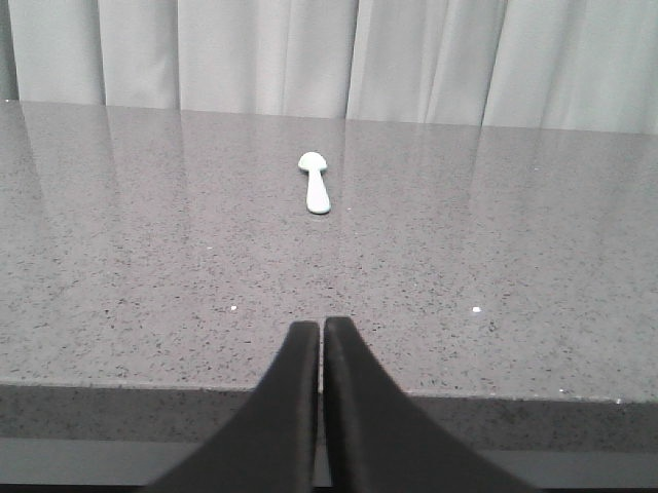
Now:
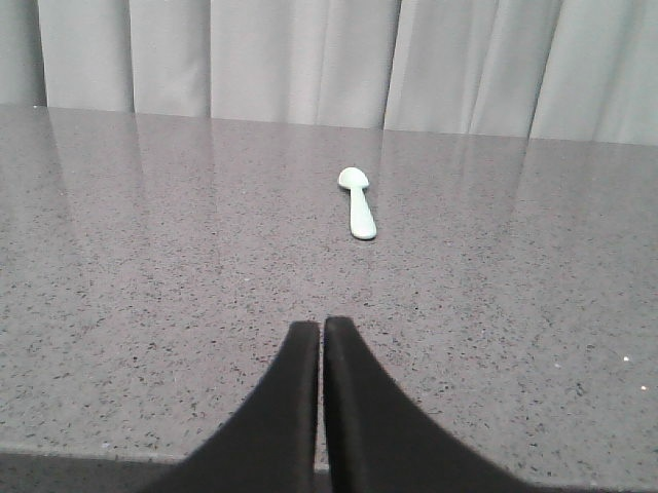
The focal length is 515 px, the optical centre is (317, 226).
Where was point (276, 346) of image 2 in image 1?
[233, 300]
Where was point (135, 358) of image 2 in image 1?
[106, 311]
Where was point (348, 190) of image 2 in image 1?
[306, 172]
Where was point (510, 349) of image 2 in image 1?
[437, 298]
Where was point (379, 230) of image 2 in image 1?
[333, 206]
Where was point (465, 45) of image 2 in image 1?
[419, 39]
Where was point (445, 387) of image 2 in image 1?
[378, 327]
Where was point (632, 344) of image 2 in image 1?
[543, 292]
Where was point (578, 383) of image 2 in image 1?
[491, 322]
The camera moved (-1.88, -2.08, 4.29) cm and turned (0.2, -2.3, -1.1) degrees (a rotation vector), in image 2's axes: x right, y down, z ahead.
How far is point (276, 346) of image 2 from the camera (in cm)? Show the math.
Same point in image 1: (233, 300)
Lens distortion: small
Corrected for the turn = (233, 300) rotated by (-0.2, 2.3, 1.1) degrees = (253, 300)
Shift in y = 300 − 346 = -46 px
Pixels from centre = 300 − 226 = 74 px
Depth = (focal length × move down − pixels from centre × move ahead) ÷ shift = (515 × (-2.08) − 74 × 4.29) ÷ (-46) = (-1071.2 − 317.46) ÷ (-46) = -1388.66 ÷ (-46) = 30.2 cm
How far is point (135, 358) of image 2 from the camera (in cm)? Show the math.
Same point in image 1: (106, 311)
Lens distortion: small
Corrected for the turn = (106, 311) rotated by (-0.2, 2.3, 1.1) degrees = (128, 308)
Shift in y = 308 − 358 = -50 px
Pixels from centre = 308 − 226 = 82 px
Depth = (focal length × move down − pixels from centre × move ahead) ÷ shift = (515 × (-2.08) − 82 × 4.29) ÷ (-50) = (-1071.2 − 351.78) ÷ (-50) = -1422.98 ÷ (-50) = 28.5 cm
